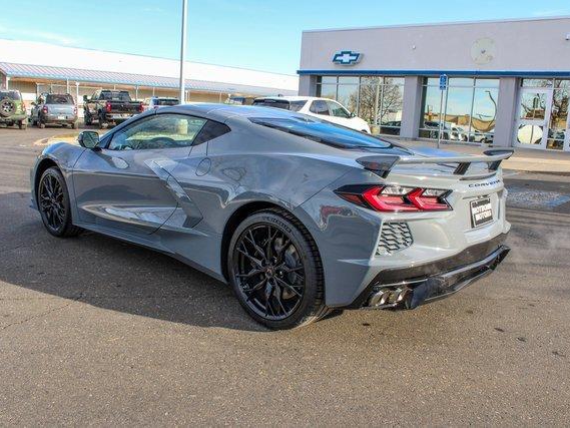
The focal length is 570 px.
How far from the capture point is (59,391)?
9.60 ft

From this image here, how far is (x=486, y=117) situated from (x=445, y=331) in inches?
863

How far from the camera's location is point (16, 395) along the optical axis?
2.87 metres

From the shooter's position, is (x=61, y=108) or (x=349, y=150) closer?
(x=349, y=150)

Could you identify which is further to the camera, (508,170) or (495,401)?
(508,170)

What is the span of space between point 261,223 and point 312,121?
142cm

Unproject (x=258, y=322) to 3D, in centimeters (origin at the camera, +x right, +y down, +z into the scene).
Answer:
(-18, 73, 384)

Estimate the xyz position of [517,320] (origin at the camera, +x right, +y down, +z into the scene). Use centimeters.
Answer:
(168, 77, 417)

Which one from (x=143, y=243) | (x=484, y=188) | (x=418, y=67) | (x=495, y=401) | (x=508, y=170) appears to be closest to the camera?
(x=495, y=401)

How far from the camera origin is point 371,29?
2643 cm

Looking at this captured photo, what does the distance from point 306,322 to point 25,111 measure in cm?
2757

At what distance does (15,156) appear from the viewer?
14.6 metres

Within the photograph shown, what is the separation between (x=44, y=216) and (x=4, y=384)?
3264 millimetres

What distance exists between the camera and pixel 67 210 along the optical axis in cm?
555

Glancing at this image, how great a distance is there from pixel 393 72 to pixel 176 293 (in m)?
23.5

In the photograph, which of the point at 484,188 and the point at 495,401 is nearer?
the point at 495,401

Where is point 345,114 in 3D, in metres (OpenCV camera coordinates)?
(2.04, -3.36, 19.41)

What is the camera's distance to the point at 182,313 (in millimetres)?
4004

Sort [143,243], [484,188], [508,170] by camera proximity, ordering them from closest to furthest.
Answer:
1. [484,188]
2. [143,243]
3. [508,170]

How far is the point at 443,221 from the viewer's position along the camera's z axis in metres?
3.44

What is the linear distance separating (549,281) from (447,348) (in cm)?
206

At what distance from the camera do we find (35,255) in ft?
17.1

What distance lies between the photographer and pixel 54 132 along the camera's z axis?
25928 mm
